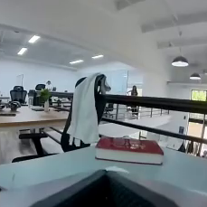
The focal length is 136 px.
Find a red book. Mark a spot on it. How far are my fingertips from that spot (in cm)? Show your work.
Where the fingertips would meet: pixel (102, 170), depth: about 10.7 cm
Red book: pixel (129, 151), depth: about 51.3 cm
Forward = object depth - fingertip depth = 51.3 - 10.7 = 40.6 cm
Right of the fingertips: about 7.9 cm
Down from the fingertips: about 12.4 cm
Distance = sqrt(forward^2 + right^2 + down^2) = sqrt(40.6^2 + 7.9^2 + 12.4^2) = 43.2 cm
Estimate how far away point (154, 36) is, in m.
5.069
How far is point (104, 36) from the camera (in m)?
3.628
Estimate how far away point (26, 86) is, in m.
5.429
